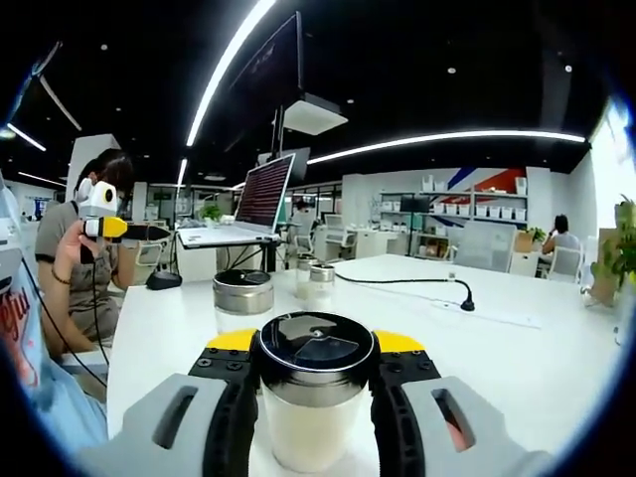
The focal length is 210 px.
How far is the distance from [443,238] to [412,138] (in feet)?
8.550

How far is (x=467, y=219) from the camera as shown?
392.5 centimetres

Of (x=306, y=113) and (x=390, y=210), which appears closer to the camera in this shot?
(x=306, y=113)

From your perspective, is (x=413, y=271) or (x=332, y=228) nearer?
(x=413, y=271)

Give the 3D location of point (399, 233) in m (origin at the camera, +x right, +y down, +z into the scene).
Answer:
(1.717, -0.102, 4.081)

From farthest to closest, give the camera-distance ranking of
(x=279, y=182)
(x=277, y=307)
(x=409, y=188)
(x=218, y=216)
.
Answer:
1. (x=409, y=188)
2. (x=218, y=216)
3. (x=279, y=182)
4. (x=277, y=307)

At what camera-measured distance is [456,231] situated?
2.841 metres

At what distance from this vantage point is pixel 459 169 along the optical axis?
4177 millimetres

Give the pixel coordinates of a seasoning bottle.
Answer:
(310, 422)

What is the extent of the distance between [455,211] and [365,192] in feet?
7.806

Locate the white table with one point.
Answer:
(518, 367)

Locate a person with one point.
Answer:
[94,268]

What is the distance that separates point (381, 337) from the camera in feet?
0.298

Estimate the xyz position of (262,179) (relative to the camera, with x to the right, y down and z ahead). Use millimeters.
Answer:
(-190, -208, 708)

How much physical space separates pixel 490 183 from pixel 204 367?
5.448 meters

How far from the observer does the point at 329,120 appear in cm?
302.8

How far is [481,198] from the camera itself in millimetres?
3642

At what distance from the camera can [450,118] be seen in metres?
2.604

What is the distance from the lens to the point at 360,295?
0.492 meters

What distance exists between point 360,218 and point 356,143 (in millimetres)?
1895
